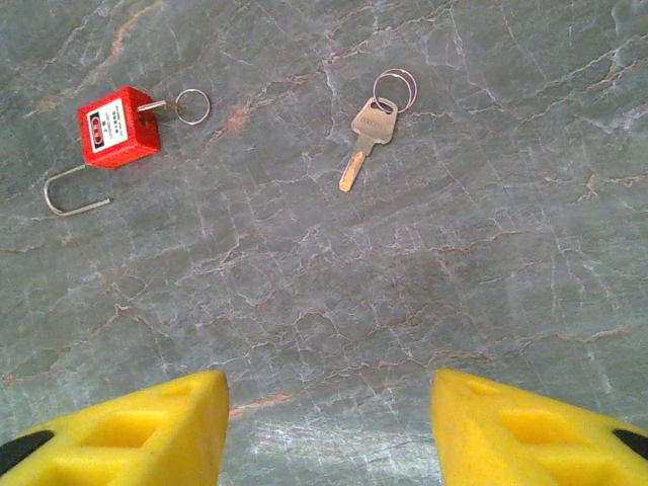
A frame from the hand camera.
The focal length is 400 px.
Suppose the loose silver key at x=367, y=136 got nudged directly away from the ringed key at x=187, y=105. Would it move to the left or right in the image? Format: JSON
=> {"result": "right"}
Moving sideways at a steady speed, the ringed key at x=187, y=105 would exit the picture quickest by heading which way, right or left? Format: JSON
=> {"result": "left"}
